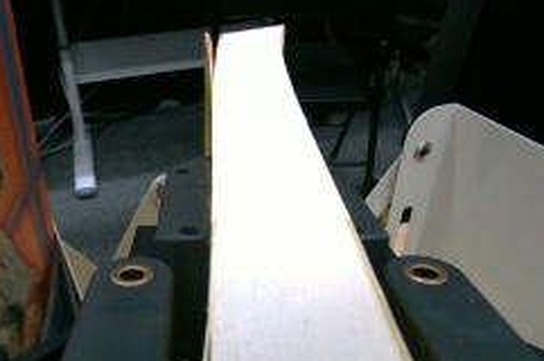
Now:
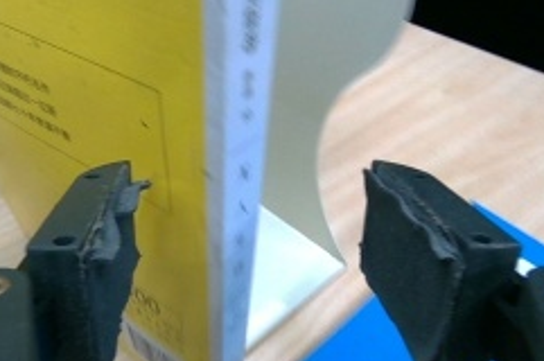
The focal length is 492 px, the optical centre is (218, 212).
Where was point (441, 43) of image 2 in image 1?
out of view
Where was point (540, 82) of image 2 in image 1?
out of view
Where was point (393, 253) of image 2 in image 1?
on the gripper
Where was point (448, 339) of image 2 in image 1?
on the gripper
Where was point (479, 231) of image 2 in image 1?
on the gripper
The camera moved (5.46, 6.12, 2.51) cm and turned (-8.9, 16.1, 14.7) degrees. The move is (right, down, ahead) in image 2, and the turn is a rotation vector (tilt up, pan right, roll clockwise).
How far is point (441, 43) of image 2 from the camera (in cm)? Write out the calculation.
In image 1: out of view, so can't triangulate
Estimated depth ≈ 40.6 cm
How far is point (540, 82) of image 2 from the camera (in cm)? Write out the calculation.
In image 1: out of view, so can't triangulate
Estimated depth ≈ 36.1 cm
